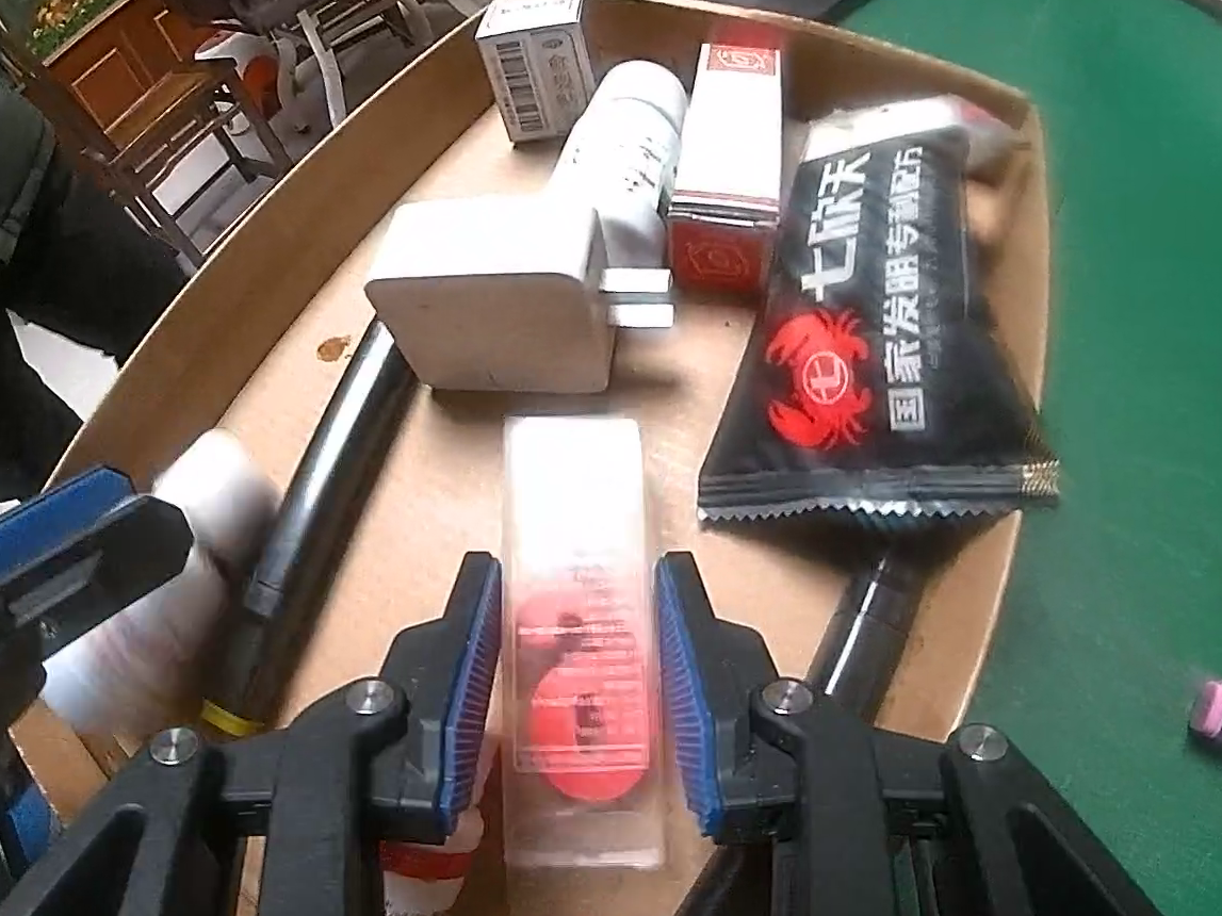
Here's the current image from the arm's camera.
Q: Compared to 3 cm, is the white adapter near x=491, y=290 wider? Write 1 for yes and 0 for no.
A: 1
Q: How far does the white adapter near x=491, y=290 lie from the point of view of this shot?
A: 0.13 m
